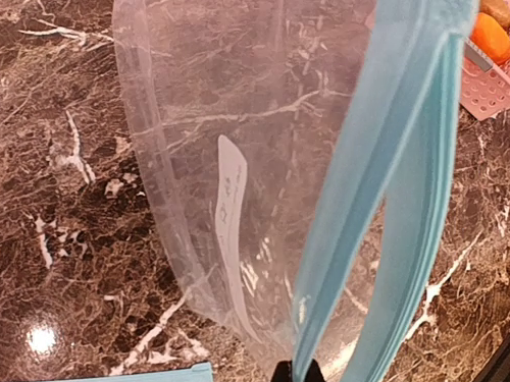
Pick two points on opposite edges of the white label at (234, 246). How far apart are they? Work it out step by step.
Real span ~ 14.6 cm
Endpoints: (226, 137), (240, 320)
Span in the image = sqrt((240 - 226)**2 + (320 - 137)**2) = 184 px
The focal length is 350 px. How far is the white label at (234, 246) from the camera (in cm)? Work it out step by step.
Distance from the camera = focal length * real span / span in the image = 350 * 14.6 / 184 = 27.8 cm
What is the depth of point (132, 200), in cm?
24.5
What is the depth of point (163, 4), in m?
0.307
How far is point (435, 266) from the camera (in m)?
0.310
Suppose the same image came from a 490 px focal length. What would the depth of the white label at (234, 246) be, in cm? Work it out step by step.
Distance from the camera = focal length * real span / span in the image = 490 * 14.6 / 184 = 38.9 cm
